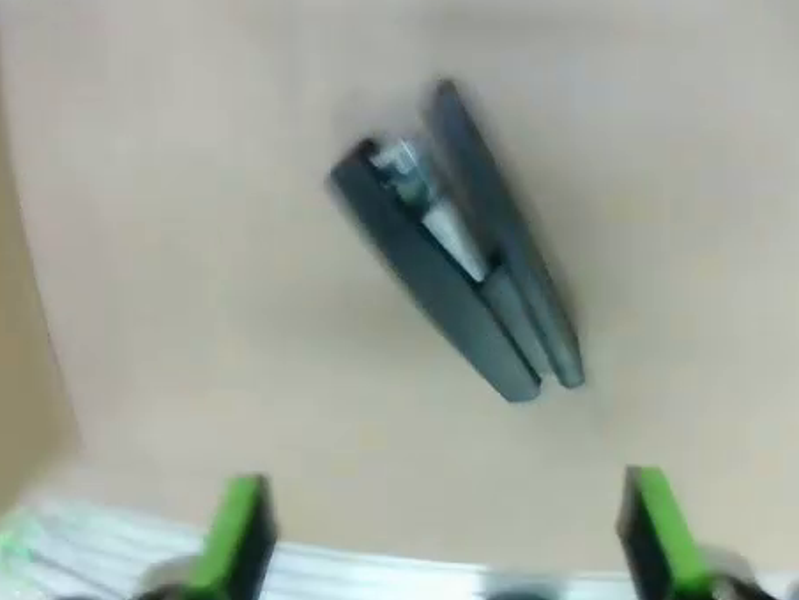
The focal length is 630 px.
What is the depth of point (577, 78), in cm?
21.1
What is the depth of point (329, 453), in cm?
29.4
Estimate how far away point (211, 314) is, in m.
0.27
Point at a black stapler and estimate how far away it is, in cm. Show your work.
Location: (433, 202)
Endpoints: (396, 141), (531, 398)
Span in the image = sqrt((531 - 396)^2 + (398 - 141)^2) = 290 px
Real span ≈ 10.8 cm
Distance from the camera = focal length * real span / span in the image = 630 * 10.8 / 290 = 23.5 cm
